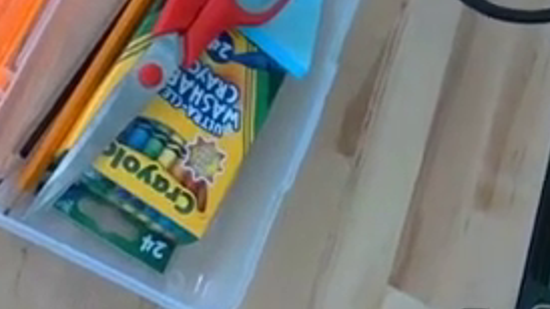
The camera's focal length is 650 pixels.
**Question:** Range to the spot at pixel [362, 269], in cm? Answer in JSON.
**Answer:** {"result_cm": 36.6}

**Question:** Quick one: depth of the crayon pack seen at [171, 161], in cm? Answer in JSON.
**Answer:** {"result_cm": 28.6}

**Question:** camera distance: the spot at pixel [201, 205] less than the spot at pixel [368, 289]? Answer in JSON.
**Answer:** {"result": true}

